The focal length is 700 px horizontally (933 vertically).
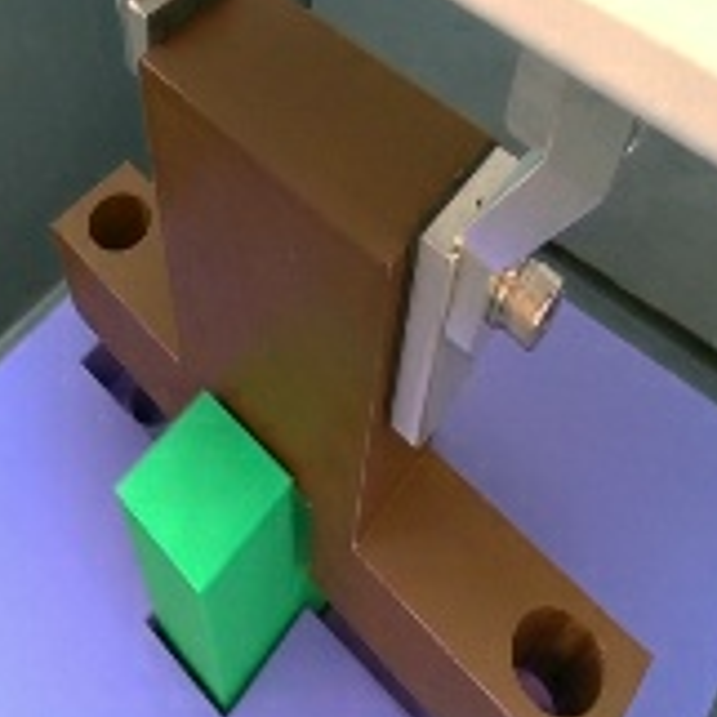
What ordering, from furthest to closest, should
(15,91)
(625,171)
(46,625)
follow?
(625,171)
(15,91)
(46,625)

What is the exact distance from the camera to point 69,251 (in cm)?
20.4

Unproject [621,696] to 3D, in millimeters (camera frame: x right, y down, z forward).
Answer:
(56, 54, 153)

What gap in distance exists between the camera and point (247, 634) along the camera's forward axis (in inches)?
7.02

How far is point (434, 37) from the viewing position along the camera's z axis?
376 mm

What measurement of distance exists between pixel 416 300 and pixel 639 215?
0.251m

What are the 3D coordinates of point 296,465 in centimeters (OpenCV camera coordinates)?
(-1.5, 1.9, 16.1)

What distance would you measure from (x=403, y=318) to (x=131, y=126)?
270 millimetres

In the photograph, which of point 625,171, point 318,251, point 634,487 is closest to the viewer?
point 318,251

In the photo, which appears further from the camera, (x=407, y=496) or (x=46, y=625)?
(x=46, y=625)

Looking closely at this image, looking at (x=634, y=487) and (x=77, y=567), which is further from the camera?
(x=634, y=487)

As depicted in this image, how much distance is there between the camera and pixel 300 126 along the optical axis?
4.79 inches

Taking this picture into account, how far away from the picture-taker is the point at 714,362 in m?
0.330

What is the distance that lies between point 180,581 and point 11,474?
98 millimetres

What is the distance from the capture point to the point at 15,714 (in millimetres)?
179

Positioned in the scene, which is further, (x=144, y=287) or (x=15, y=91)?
(x=15, y=91)

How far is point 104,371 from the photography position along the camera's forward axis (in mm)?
256

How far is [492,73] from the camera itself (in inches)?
14.28

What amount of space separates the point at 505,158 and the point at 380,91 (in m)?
0.024

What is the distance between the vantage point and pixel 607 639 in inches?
6.26

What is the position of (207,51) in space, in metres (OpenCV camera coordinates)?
(-0.029, -0.043, 0.131)

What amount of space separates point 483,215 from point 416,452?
72mm

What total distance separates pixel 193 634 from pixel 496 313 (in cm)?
10.6
